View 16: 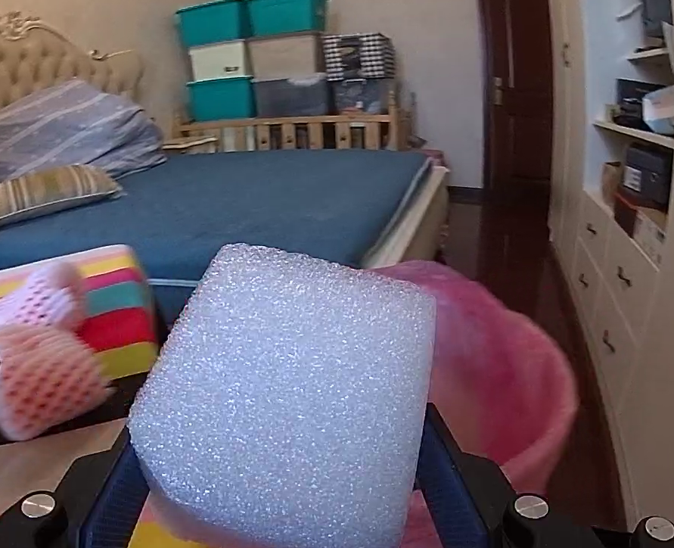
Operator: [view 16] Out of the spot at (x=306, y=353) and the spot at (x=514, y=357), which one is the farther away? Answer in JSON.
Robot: {"estimate": "spot at (x=514, y=357)"}
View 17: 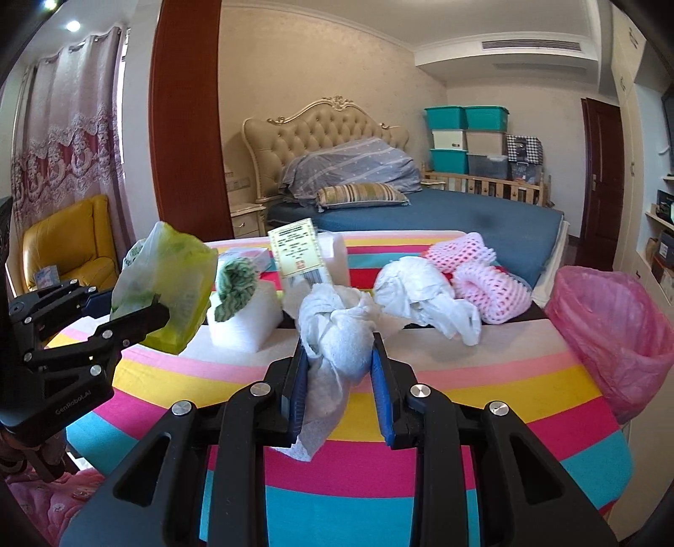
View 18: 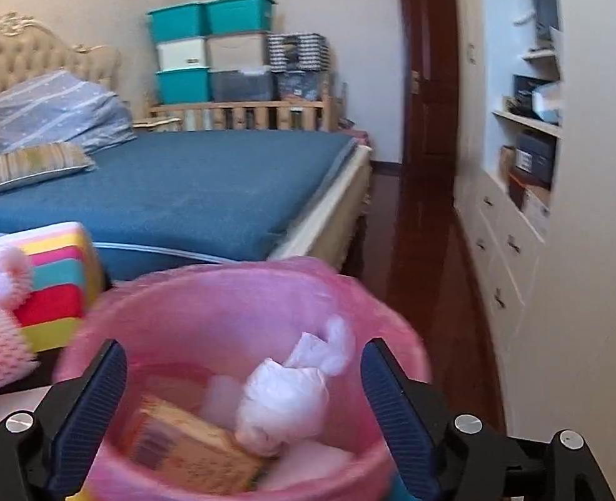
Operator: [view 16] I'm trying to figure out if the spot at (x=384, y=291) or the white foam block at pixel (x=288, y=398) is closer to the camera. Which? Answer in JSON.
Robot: {"estimate": "white foam block at pixel (x=288, y=398)"}
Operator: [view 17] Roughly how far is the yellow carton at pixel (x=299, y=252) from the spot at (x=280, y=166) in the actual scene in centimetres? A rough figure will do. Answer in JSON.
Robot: {"estimate_cm": 203}
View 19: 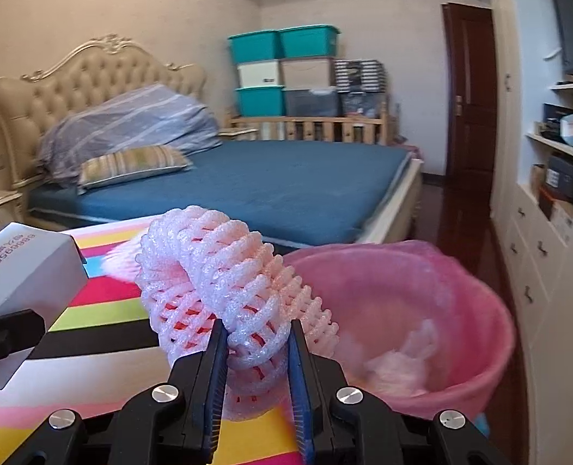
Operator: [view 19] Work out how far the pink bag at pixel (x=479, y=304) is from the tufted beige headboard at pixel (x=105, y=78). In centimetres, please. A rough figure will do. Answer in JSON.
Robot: {"estimate_cm": 264}
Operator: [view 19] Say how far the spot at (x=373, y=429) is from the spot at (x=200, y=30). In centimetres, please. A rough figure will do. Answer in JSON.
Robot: {"estimate_cm": 374}
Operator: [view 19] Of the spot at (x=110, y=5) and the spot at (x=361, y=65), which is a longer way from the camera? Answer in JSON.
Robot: {"estimate": "spot at (x=361, y=65)"}
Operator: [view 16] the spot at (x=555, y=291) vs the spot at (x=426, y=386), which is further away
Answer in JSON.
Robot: {"estimate": "spot at (x=555, y=291)"}
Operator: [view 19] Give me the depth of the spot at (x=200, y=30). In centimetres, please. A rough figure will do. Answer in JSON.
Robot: {"estimate_cm": 298}
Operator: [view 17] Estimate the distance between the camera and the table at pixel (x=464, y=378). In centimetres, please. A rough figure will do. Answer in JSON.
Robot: {"estimate_cm": 19}
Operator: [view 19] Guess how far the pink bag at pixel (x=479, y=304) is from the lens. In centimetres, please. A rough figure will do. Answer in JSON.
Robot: {"estimate_cm": 28}
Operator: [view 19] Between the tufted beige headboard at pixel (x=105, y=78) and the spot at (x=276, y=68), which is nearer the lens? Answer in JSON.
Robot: {"estimate": "tufted beige headboard at pixel (x=105, y=78)"}
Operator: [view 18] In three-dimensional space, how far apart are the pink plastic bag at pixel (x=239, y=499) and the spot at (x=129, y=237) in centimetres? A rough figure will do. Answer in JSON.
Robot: {"estimate_cm": 85}
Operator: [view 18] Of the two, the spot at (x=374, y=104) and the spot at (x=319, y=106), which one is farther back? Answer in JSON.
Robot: {"estimate": "spot at (x=374, y=104)"}
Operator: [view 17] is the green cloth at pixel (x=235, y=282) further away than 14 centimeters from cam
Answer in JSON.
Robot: {"estimate": true}
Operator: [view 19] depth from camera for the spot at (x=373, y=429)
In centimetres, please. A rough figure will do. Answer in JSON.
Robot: {"estimate_cm": 6}
